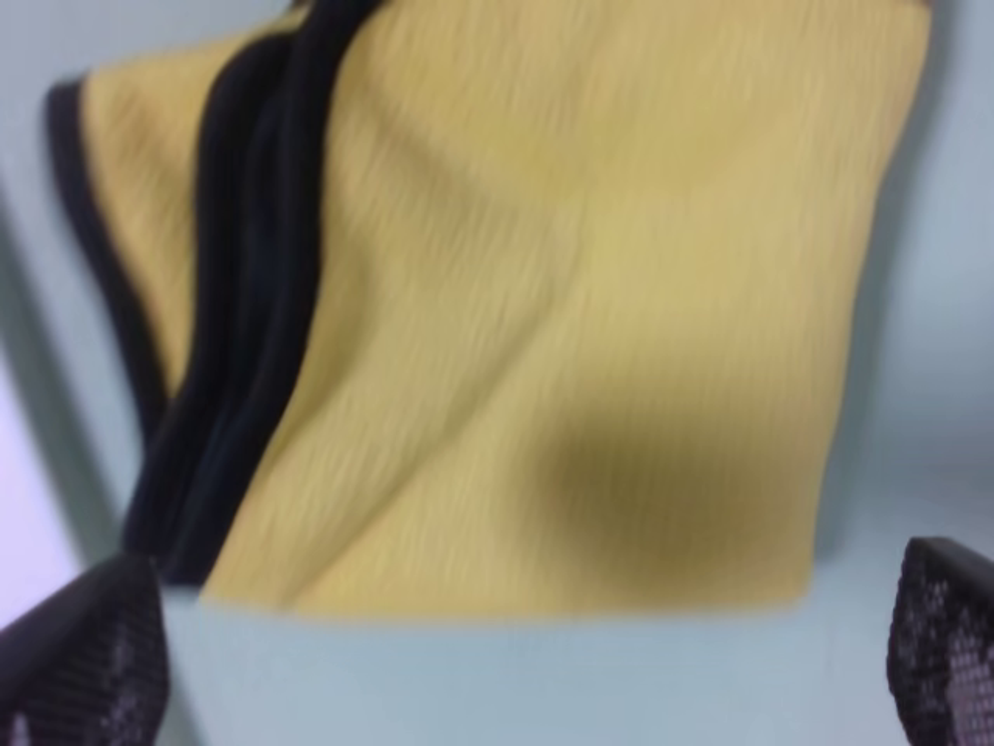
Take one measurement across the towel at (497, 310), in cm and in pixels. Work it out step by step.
Real span ≈ 16.5 cm
Edge pixels: (109, 310), (850, 310)
Span in the image = 850 - 109 = 741 px
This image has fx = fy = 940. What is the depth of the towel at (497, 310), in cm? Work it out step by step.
Depth = focal length × real span / span in the image = 940 × 16.5 / 741 = 20.9 cm
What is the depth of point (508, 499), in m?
0.204
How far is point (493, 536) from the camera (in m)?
0.205
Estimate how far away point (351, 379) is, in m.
0.205
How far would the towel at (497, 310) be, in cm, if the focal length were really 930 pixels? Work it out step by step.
Depth = focal length × real span / span in the image = 930 × 16.5 / 741 = 20.7 cm
